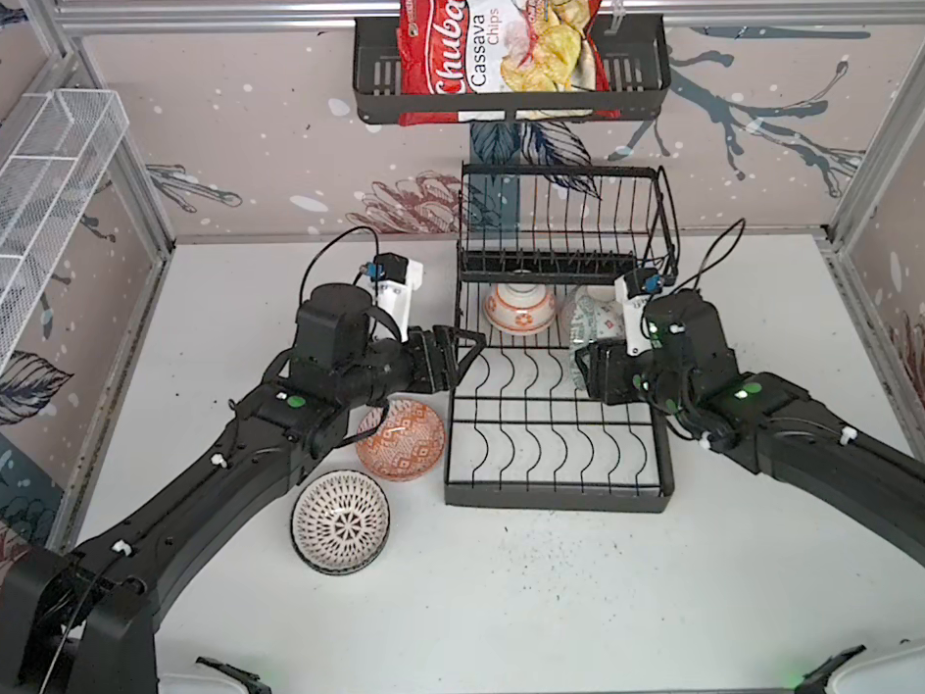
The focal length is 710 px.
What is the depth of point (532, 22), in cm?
87.3
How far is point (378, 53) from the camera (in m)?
0.959
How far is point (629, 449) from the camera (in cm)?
95.8
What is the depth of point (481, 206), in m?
1.226
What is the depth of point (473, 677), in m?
0.791
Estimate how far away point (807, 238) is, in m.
1.239
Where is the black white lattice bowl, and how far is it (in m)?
(339, 520), 0.866 m
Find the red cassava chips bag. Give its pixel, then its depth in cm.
(457, 36), 88.2 cm
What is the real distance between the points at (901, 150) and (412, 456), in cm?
88.2
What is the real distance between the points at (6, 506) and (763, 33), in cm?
117.1
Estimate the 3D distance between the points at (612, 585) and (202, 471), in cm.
55.1
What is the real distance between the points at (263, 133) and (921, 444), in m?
1.084
